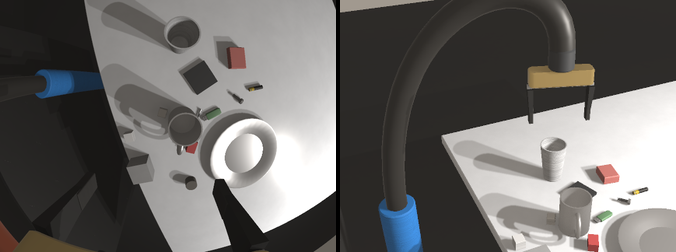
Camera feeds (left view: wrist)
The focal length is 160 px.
How far must you still advance to be level with the tile @ (200, 77)? Use cm. -> 28.2 cm
How far must you still advance to be level with the block @ (129, 136)? Use cm. -> 27.1 cm
How far must you still advance to be level with the bolt @ (238, 98)? Use cm. -> 28.1 cm
How far must you still advance to be level with the cup @ (182, 34)? Use cm. -> 26.6 cm
